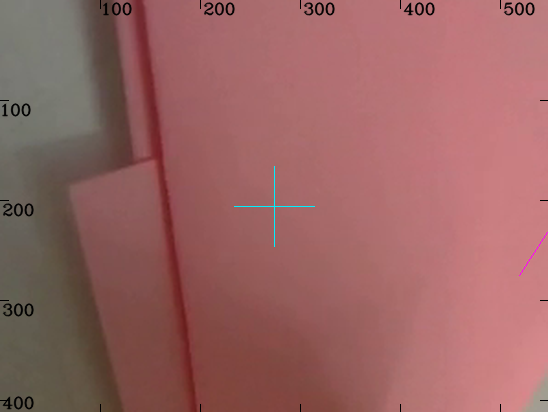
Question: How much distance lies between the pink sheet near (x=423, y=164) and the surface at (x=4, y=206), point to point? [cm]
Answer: 4.3 cm

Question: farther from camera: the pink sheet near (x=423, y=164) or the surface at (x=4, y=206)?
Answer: the pink sheet near (x=423, y=164)

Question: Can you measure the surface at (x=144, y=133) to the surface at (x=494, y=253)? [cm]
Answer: 5.0 cm

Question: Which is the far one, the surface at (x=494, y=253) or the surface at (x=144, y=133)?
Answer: the surface at (x=494, y=253)

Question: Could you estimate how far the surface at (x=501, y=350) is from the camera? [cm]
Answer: 9.7 cm

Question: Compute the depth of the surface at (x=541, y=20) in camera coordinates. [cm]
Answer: 8.3 cm

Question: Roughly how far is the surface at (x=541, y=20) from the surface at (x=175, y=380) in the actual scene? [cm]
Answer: 5.7 cm

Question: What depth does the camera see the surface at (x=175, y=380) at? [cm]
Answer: 6.8 cm

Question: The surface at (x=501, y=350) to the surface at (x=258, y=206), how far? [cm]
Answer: 4.8 cm

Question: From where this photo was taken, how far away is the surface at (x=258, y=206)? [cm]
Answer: 6.8 cm

